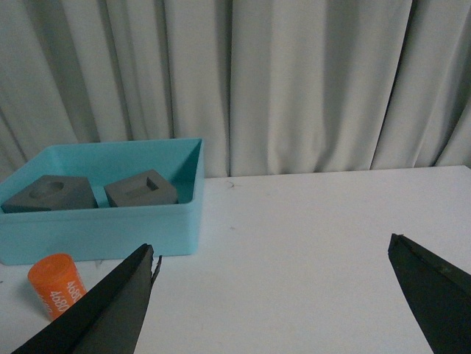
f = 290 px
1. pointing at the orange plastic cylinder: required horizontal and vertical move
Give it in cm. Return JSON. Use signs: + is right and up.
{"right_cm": -20.9, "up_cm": -18.6}
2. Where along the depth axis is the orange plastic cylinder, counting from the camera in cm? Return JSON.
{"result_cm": 32.2}
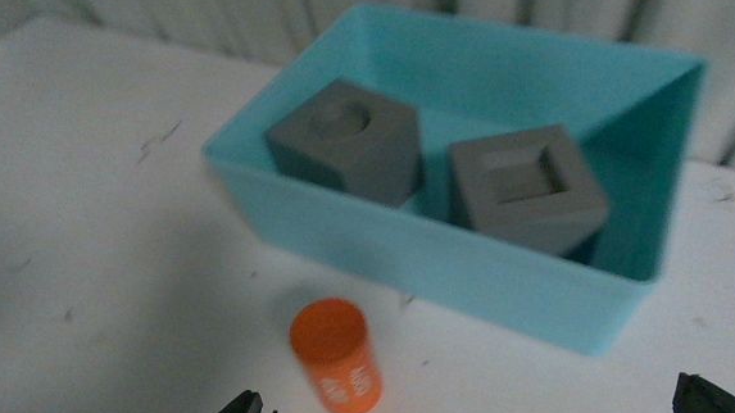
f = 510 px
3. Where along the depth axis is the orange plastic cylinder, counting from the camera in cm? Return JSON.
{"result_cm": 29.7}
